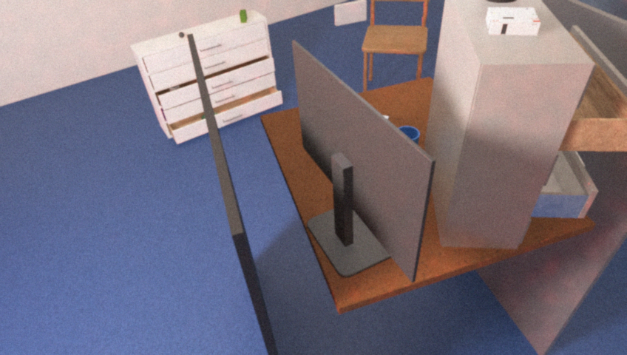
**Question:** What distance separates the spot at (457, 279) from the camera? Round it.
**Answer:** 2.00 metres

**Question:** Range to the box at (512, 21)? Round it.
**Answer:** 0.80 metres

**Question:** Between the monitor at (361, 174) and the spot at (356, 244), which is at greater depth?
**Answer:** the spot at (356, 244)

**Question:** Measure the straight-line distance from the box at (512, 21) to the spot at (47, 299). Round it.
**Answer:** 2.31 metres

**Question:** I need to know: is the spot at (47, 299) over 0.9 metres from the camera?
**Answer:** yep

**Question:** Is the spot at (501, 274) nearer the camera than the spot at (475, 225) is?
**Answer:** nope

